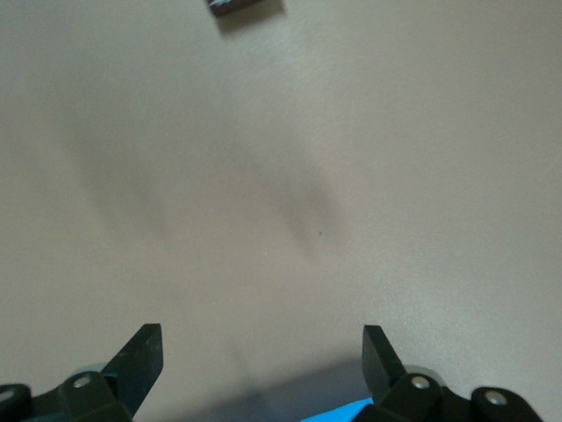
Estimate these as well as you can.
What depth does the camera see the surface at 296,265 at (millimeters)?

It's roughly 234 mm from the lens.

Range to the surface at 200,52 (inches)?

It's roughly 9.0 in from the lens.

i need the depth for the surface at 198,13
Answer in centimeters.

Looks like 22.6 cm.

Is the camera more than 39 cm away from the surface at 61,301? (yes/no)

No.

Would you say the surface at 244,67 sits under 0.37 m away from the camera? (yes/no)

Yes.

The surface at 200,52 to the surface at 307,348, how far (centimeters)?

Around 21.6 cm.

